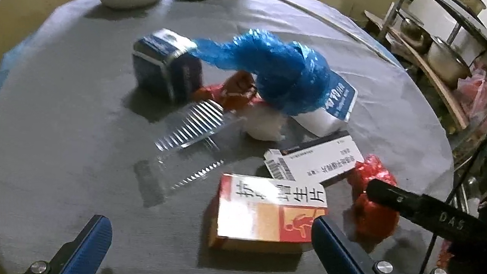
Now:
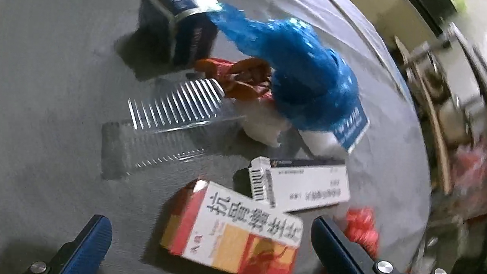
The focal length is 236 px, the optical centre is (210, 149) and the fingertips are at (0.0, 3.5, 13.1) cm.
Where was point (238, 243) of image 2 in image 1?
[272, 215]
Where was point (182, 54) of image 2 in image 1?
[180, 92]
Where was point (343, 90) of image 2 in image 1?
[313, 69]
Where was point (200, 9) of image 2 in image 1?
[180, 50]
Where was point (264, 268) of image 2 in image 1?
[302, 230]
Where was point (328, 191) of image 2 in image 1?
[341, 160]
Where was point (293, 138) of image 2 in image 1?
[296, 130]
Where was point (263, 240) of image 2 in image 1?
[293, 207]
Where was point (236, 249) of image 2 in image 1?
[272, 221]
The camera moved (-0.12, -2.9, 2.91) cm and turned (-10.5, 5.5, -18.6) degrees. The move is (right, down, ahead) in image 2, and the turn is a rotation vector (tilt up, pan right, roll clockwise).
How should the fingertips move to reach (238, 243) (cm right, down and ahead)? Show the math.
In image 1: (272, 215)
Lens distortion: small
Without the rotation = (272, 215) rotated by (10.5, -5.5, 18.6) degrees = (231, 182)
Disparity in y = 182 − 243 = -61 px
Pixels from centre = 182 − 149 = 33 px
Depth = (focal length × move down − pixels from centre × move ahead) / disparity = (236 × (-2.9) − 33 × 2.91) / (-61) = (-684.4 − 96.03) / (-61) = -780.43 / (-61) = 12.8 cm
Right of the camera ≈ 1.7 cm
Down from the camera ≈ 5.4 cm
From the fingertips = (right, down, depth) − fingertips = (1.7, 5.4, 12.8) − (0.0, 3.5, 13.1) = (1.7, 1.9, -0.3) cm
Between the fingers? maybe
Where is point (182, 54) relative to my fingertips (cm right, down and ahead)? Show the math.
In image 1: (180, 92)
Lens distortion: too large to triangulate
Depth by eye ≈ 19.1 cm
Right of the camera ≈ -2.4 cm
Down from the camera ≈ -8.2 cm
From the fingertips = (right, down, depth) − fingertips = (-2.4, -8.2, 19.1) − (0.0, 3.5, 13.1) = (-2.4, -11.7, 6.0) cm
Between the fingers? no
